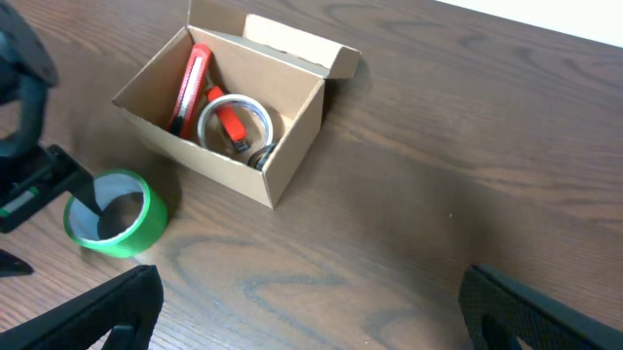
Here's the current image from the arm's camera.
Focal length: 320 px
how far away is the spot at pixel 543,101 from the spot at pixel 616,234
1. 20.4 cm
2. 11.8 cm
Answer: 1
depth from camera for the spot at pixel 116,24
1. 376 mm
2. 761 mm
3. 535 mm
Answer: 3
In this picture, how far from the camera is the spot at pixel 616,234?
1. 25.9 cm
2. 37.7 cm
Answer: 2
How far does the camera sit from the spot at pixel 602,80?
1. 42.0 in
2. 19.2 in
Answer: 2
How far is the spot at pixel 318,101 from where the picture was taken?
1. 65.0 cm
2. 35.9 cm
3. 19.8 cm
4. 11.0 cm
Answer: 2
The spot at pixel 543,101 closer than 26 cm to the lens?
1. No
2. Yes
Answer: 1
